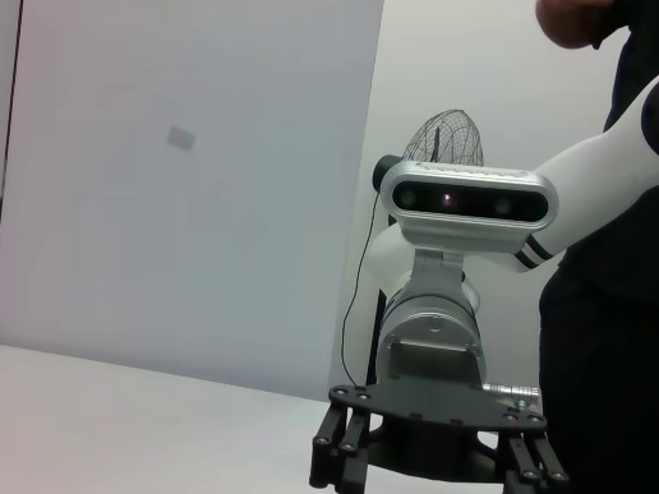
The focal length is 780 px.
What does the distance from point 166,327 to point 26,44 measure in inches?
13.66

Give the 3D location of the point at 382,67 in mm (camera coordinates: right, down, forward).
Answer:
(143, -488, 2124)

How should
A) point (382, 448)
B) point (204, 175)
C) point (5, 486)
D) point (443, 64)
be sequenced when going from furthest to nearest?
1. point (443, 64)
2. point (204, 175)
3. point (5, 486)
4. point (382, 448)

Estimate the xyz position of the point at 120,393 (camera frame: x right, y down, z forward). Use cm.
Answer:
(-20.7, 14.6, 76.4)

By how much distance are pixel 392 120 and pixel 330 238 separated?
4.427ft

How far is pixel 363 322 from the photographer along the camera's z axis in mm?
2142

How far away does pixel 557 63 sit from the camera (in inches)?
82.64

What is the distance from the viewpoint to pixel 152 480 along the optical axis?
57.8 cm

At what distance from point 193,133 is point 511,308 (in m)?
1.51

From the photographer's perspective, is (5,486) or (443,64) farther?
(443,64)

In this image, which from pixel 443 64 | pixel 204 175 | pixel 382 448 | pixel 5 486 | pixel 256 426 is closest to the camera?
pixel 382 448

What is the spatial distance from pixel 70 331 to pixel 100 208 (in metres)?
0.14

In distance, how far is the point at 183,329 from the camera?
86.9 centimetres

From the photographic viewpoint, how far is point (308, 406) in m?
0.81

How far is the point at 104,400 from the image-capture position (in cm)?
73.9

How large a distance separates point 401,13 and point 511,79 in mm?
342

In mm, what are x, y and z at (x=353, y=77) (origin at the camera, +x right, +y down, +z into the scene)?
(25, -181, 831)

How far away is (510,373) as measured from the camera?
220.1cm

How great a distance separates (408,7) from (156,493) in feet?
5.82

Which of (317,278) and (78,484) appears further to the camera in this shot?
(317,278)

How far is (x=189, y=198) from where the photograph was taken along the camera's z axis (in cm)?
85.5

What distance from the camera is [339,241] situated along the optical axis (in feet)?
2.80

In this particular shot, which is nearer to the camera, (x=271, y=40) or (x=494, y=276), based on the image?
(x=271, y=40)
